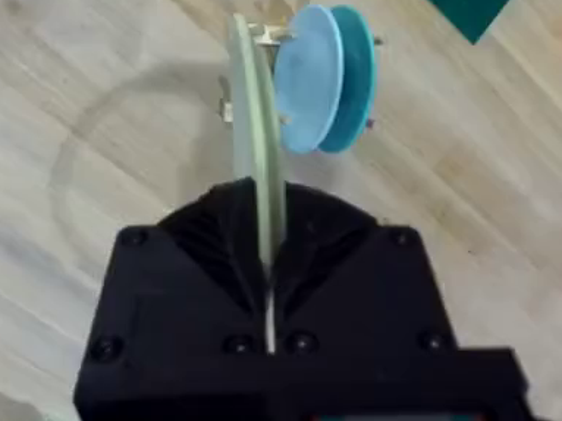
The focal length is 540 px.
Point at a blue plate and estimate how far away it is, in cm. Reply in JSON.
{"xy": [310, 59], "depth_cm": 40.7}
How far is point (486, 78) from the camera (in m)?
0.523
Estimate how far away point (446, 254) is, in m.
0.545
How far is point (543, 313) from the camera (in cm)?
58.5
